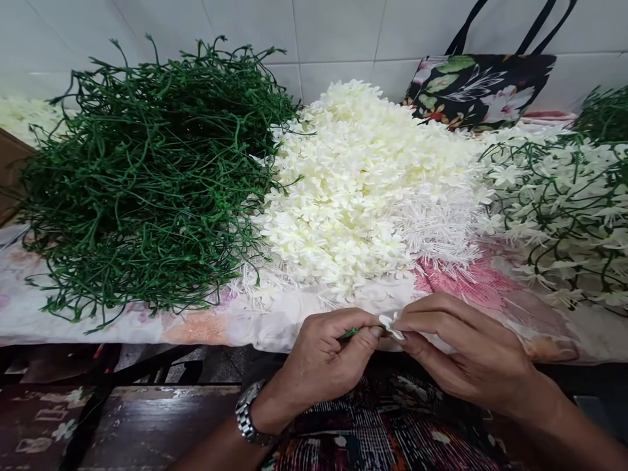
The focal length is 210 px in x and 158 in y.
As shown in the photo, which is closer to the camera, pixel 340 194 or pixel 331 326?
pixel 331 326

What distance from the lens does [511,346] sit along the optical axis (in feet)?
0.421

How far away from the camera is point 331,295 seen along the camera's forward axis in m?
0.239

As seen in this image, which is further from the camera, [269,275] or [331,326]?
[269,275]

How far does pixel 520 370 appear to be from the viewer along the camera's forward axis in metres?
0.119

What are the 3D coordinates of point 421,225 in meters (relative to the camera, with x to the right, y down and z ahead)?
(0.125, -0.016, 0.237)

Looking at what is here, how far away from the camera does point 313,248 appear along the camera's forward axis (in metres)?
0.231

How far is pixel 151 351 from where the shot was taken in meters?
0.985

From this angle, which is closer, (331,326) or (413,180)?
(331,326)

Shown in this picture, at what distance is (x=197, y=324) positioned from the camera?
0.763 ft

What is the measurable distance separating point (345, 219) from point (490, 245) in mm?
201

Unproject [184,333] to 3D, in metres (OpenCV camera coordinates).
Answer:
(-0.140, 0.142, 0.227)

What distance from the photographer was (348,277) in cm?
24.3

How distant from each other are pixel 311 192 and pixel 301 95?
40.1 cm

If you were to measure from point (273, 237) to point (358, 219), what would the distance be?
10.5 centimetres

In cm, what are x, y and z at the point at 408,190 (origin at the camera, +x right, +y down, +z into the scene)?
(11.1, -7.0, 24.3)

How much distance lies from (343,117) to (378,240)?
0.881 ft

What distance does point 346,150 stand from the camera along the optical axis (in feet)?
0.848

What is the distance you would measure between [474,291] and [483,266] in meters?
0.046

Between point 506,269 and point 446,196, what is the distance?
0.144m

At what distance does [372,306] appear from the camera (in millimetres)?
232
